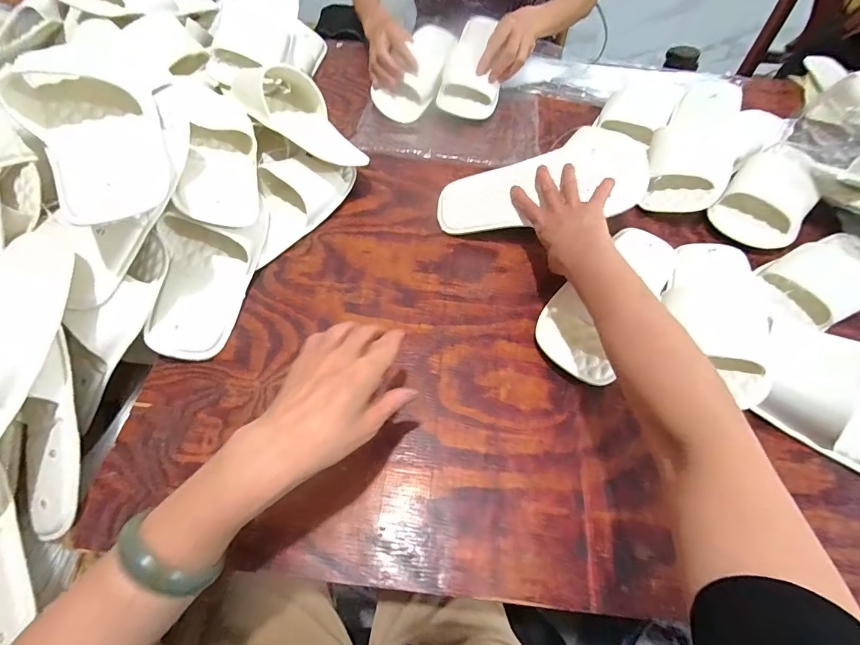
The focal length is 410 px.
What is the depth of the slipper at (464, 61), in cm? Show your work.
Edges: (486, 17), (462, 118)
Actual size across the view ≈ 18.1 cm
Size in the image = √((486 - 462)² + (118 - 17)²) = 104 px
Depth = focal length × actual size / size in the image = 410 × 18.1 / 104 = 71.4 cm
